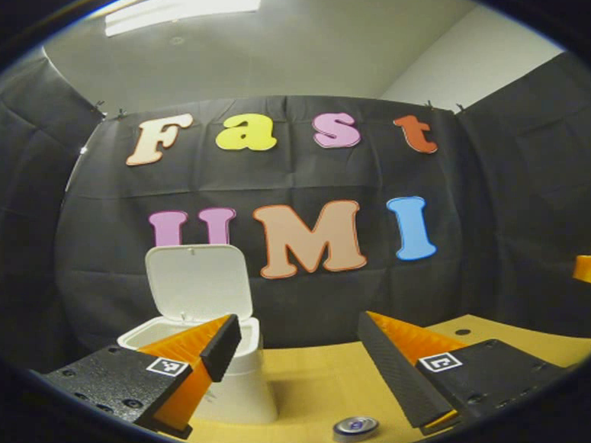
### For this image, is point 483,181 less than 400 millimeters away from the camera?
no

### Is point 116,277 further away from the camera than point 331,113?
no

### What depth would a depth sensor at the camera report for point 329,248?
roughly 776 millimeters

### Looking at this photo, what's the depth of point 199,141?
roughly 837 millimeters

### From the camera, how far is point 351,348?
roughly 705 millimeters

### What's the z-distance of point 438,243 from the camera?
roughly 770 millimeters

